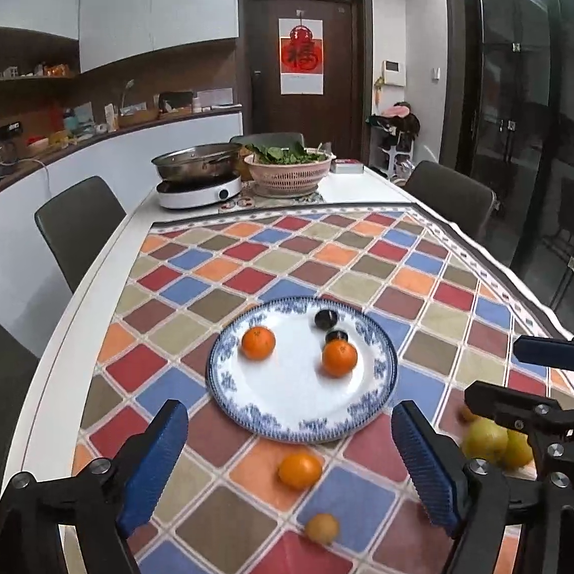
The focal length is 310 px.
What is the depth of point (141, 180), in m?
1.680
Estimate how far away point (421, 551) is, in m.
0.195
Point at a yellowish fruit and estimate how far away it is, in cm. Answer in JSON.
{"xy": [484, 440], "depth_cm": 23.1}
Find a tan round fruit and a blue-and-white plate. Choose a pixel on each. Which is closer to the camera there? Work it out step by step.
Tan round fruit: pixel (322, 529), depth ≈ 20.4 cm
Blue-and-white plate: pixel (283, 397), depth ≈ 32.7 cm
Compare the depths: 20.4 < 32.7
Closer: tan round fruit
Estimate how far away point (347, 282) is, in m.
0.494
